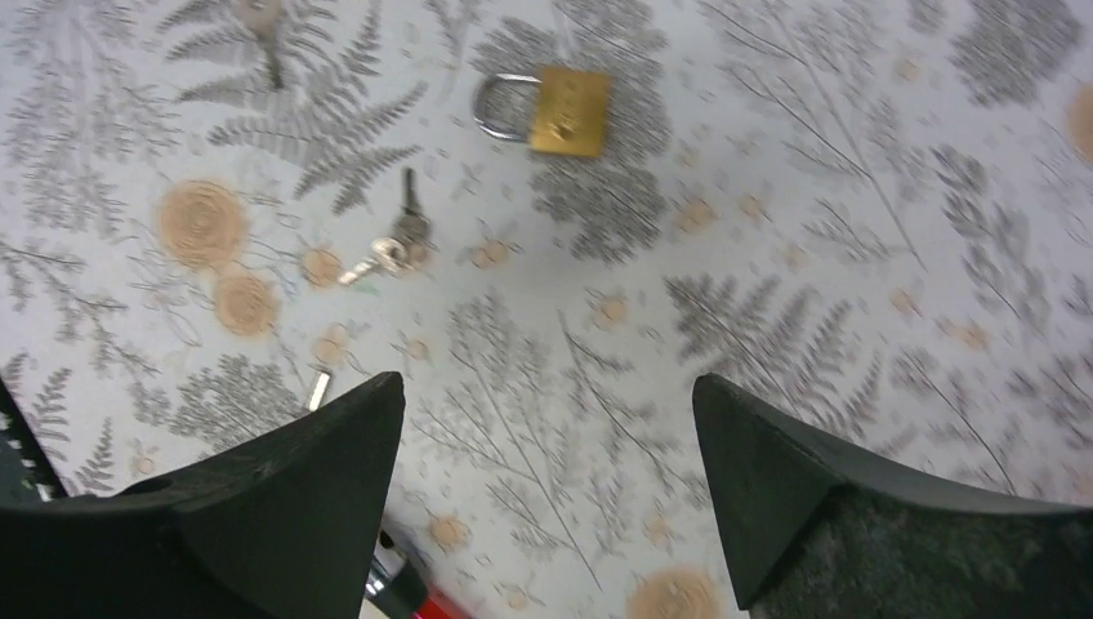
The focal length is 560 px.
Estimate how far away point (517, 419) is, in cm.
26.4
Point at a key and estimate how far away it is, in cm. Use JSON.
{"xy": [263, 26], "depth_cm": 24.5}
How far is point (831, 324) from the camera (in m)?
0.27
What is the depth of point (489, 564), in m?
0.27
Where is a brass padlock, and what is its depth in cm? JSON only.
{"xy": [571, 108], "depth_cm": 24.2}
